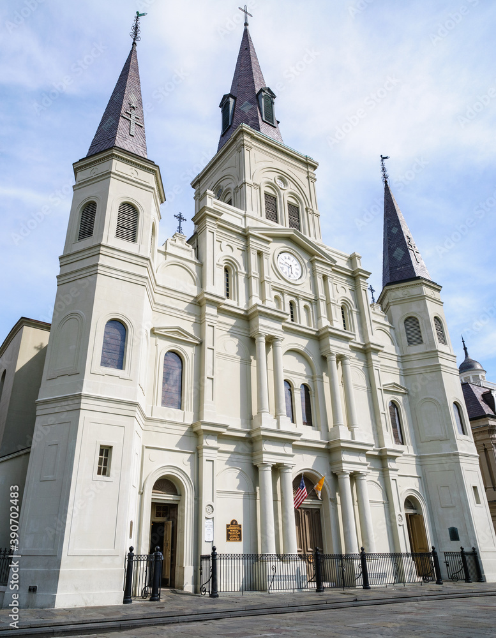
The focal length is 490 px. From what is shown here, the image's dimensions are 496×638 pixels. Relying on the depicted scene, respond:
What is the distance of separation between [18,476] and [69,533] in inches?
134

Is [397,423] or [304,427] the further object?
[397,423]

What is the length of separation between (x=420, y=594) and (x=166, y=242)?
16940 mm

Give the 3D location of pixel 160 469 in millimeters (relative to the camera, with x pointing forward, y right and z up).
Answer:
(17984, -3188, -5480)

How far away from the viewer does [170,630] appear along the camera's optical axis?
385 inches

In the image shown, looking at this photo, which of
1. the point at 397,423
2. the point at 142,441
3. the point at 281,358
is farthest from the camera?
the point at 397,423

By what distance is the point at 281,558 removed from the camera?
18766 mm

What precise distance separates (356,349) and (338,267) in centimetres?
499

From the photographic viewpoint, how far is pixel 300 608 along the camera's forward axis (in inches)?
522

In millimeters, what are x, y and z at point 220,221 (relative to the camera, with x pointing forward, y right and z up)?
(24547, -1366, 4876)

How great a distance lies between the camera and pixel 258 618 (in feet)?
38.0

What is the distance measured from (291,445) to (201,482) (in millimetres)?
4549

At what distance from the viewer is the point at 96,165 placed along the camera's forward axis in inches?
814

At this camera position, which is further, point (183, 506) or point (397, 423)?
point (397, 423)

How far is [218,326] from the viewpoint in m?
22.2

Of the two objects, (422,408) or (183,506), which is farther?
(422,408)

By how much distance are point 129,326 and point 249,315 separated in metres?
6.95

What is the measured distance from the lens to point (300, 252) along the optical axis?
27.7 meters

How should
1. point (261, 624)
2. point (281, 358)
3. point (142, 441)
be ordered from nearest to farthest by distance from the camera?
point (261, 624)
point (142, 441)
point (281, 358)

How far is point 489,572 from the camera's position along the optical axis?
77.4 feet

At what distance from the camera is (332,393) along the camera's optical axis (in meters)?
24.2

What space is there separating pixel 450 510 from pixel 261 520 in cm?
1139

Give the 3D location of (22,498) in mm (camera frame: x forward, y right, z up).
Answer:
(15844, -7258, -5771)
